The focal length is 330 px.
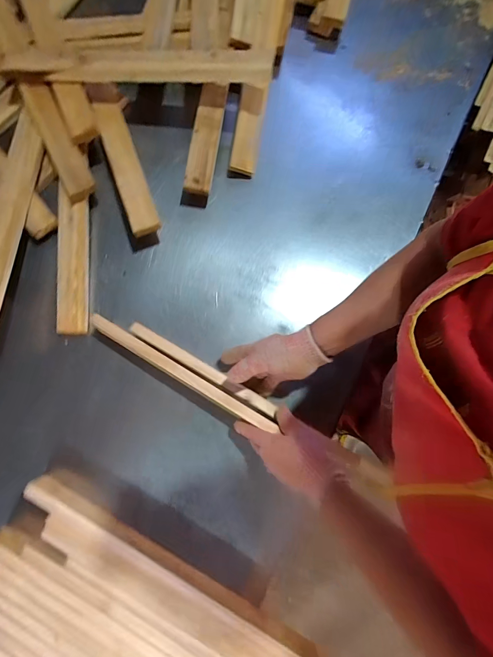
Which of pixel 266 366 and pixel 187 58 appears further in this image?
pixel 187 58

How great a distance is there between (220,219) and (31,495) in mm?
594

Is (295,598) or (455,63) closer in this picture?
(455,63)

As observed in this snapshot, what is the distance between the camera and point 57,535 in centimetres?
51.7

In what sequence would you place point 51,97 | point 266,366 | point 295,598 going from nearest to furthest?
point 266,366 → point 51,97 → point 295,598

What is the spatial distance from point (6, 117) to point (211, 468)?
81.4 cm

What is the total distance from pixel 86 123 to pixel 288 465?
0.71 m

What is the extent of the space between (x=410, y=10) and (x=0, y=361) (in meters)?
1.19

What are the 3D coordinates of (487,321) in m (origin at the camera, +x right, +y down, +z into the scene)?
(0.180, -0.005, 0.245)

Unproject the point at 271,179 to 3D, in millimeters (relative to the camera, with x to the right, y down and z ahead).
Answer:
(54, -314, 693)

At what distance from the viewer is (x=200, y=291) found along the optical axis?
648mm

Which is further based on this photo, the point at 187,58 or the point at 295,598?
the point at 295,598

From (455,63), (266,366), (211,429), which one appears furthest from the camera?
(455,63)

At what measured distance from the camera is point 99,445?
592mm

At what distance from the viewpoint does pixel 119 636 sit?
49.4 cm

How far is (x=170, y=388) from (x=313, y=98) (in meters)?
0.69

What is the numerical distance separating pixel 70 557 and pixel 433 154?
1.02 m

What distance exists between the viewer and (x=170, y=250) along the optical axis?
0.66 m

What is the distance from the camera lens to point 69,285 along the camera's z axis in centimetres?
61.5

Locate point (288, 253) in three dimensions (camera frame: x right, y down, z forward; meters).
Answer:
(0.084, -0.150, 0.657)

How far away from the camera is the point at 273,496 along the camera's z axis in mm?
562

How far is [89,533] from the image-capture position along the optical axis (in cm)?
52.0

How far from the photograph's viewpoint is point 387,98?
2.385 ft
